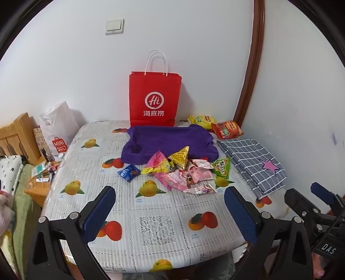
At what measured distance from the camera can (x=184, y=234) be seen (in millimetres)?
269

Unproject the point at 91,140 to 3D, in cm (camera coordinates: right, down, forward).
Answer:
(-35.2, -4.1, 52.5)

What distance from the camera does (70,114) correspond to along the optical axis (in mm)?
526

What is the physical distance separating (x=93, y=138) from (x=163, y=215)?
0.47 meters

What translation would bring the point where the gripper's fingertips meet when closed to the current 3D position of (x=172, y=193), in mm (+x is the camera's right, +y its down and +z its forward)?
(8, 91, 239)

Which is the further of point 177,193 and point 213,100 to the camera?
point 213,100

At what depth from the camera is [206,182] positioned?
417mm

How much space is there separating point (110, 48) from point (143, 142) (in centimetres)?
49.6

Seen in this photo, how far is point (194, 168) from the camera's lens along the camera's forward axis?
428 mm

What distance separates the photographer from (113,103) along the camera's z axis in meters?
0.64

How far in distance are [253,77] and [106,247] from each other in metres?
1.04

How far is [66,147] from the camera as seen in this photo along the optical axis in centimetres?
55.3

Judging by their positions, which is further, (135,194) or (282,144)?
(282,144)

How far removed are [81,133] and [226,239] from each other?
0.73 m

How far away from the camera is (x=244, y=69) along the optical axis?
63.0cm

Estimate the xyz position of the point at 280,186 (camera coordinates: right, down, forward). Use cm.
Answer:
(46.4, 15.4, 40.0)

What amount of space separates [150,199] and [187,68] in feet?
2.08

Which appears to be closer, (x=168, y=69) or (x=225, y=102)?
(x=168, y=69)

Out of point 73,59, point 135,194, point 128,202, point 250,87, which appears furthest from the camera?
point 250,87

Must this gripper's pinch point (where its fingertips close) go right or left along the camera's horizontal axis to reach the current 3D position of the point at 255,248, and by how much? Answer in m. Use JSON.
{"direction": "right", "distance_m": 0.043}

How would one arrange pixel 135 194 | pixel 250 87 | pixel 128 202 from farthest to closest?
1. pixel 250 87
2. pixel 135 194
3. pixel 128 202

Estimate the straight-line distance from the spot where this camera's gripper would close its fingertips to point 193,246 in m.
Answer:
0.23

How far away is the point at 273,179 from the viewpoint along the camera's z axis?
39.9 centimetres

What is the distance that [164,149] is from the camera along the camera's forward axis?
0.53 metres

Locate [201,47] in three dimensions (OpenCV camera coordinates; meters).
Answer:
(0.165, -0.537, 0.521)

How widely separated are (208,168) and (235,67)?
66.1 cm

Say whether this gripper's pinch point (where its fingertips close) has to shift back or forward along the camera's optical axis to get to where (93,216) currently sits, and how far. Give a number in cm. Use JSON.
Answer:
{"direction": "back", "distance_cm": 6.4}
